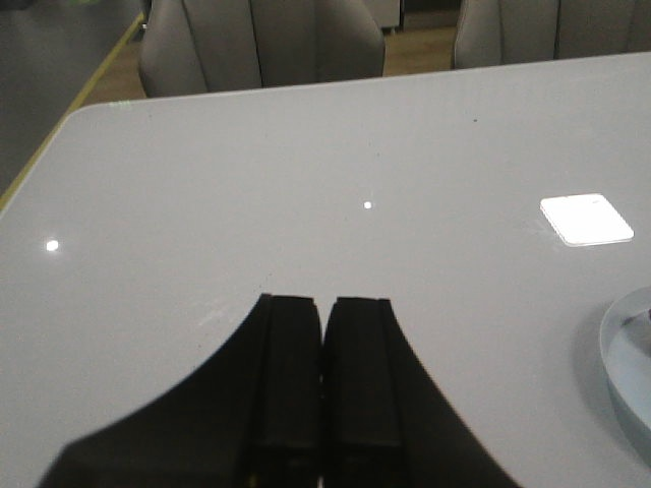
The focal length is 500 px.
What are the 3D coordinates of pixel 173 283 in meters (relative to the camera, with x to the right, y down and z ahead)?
(-0.152, 0.062, 0.499)

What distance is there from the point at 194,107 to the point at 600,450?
71.6 cm

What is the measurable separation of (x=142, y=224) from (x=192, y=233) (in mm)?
67

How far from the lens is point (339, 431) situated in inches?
2.90

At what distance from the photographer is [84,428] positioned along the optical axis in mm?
379

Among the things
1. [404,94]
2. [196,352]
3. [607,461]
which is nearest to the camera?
[607,461]

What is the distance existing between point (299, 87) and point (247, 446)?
83.3 centimetres

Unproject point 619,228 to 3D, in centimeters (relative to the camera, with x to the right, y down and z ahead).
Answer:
(29.9, 0.7, 51.3)

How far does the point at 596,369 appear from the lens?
384 millimetres

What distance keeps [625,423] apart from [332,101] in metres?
0.604

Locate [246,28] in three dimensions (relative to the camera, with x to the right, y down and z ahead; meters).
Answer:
(-0.167, -0.405, 1.055)

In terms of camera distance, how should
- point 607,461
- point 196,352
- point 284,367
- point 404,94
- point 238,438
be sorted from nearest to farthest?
point 238,438 < point 284,367 < point 607,461 < point 196,352 < point 404,94

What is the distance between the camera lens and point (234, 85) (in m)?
1.079

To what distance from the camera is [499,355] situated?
40.2 centimetres

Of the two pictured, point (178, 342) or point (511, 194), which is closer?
point (178, 342)

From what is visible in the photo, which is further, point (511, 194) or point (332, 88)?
point (332, 88)

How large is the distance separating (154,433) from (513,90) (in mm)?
823

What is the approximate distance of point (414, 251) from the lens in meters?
0.509

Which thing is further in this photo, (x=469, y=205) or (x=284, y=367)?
(x=469, y=205)

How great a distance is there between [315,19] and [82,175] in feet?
1.930

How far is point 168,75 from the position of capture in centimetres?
96.4

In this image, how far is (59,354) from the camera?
17.21 inches

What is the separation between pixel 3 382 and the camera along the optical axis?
0.417 metres
